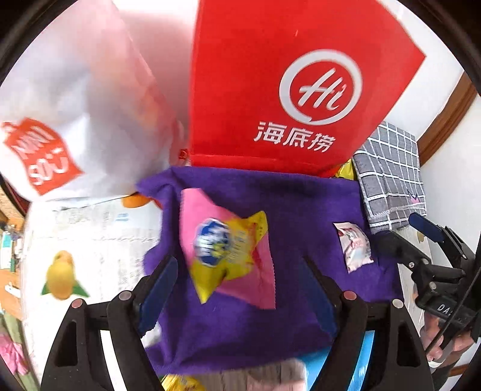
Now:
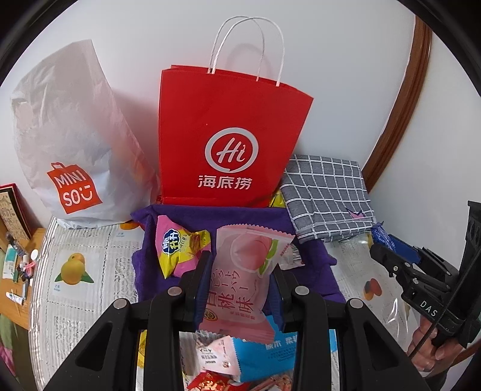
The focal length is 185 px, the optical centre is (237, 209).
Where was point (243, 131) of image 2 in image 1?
[348, 61]
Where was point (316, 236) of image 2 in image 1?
[391, 226]
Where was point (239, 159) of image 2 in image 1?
[330, 106]
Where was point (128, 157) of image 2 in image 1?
[130, 87]
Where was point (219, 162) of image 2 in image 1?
[300, 105]
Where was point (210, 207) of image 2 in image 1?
[267, 174]
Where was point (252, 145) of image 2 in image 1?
[354, 86]
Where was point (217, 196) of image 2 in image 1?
[281, 157]
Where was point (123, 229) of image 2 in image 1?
[126, 206]
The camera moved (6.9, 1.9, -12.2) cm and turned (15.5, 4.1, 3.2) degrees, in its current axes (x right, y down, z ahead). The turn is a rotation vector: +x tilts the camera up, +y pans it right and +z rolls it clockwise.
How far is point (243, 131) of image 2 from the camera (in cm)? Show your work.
Same point in image 1: (348, 61)
Lens distortion: too large to triangulate
Depth by eye ≈ 25.1 cm
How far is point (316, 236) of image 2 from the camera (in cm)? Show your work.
Same point in image 1: (391, 226)
Lens distortion: too large to triangulate
Depth by eye ≈ 33.5 cm
